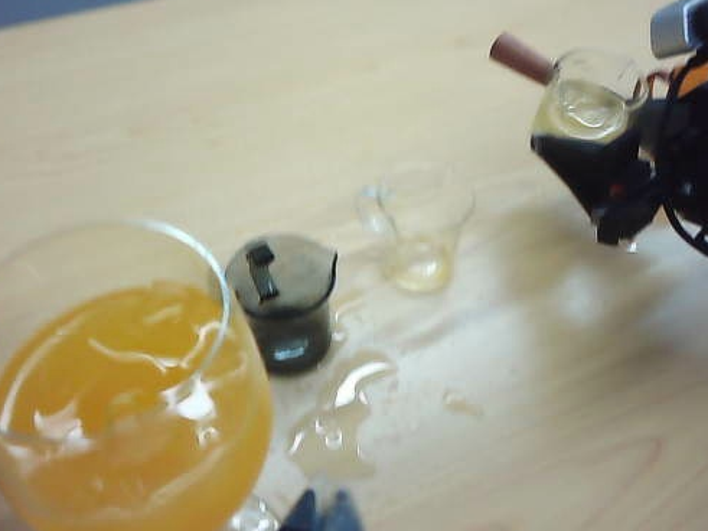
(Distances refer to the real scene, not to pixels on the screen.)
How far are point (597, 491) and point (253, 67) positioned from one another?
43.8 centimetres

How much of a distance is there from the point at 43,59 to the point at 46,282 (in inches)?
18.88

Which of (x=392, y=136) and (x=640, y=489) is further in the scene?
(x=392, y=136)

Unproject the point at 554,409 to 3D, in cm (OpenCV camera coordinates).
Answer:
(11.4, 8.2, 36.9)

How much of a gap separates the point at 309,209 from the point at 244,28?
0.821ft

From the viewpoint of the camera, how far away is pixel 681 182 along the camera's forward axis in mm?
353

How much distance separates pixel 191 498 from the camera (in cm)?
16.9

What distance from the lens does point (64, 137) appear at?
1.696 feet

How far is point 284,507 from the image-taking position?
334 mm

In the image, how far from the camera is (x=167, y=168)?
496 mm

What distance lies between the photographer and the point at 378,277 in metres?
0.429

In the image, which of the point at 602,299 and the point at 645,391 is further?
the point at 602,299

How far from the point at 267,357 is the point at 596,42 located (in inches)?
18.20

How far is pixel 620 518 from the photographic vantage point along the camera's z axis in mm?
329

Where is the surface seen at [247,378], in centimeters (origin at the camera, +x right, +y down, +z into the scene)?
(-2.9, 3.1, 18.2)

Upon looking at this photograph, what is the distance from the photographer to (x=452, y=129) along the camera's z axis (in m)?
0.532

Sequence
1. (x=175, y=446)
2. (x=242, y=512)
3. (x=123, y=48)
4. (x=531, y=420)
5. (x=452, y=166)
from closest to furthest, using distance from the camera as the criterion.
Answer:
(x=175, y=446) → (x=242, y=512) → (x=531, y=420) → (x=452, y=166) → (x=123, y=48)

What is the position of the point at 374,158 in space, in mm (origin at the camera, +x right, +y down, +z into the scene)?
(16, -84, 507)

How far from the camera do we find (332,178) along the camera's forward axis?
0.492 m

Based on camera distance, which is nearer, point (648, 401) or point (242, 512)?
point (242, 512)

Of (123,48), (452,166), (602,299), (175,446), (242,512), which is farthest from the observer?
(123,48)

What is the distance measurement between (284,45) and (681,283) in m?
0.396

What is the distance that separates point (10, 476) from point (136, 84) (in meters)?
0.462
